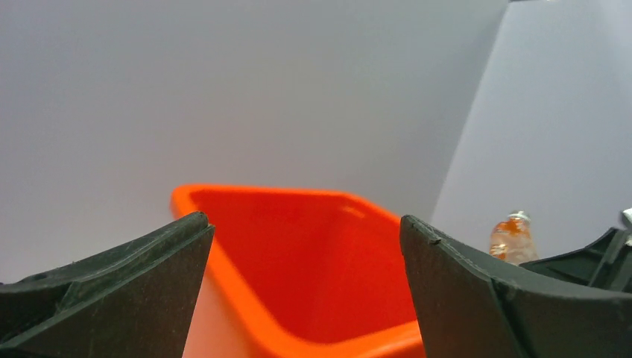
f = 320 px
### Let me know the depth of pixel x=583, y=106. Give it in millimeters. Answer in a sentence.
Along the camera's viewing axis, pixel x=583, y=106 is 767 mm out.

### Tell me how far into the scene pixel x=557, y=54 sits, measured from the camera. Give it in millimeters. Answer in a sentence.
Pixel x=557, y=54 appears at a camera distance of 826 mm.

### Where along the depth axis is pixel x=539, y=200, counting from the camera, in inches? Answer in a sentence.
Pixel x=539, y=200 lies at roughly 32.4 in from the camera.

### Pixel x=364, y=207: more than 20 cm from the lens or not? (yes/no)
yes

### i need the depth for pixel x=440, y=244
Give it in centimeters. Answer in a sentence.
The range from the camera to pixel x=440, y=244 is 10.3 cm.

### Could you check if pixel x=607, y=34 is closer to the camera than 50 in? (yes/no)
yes

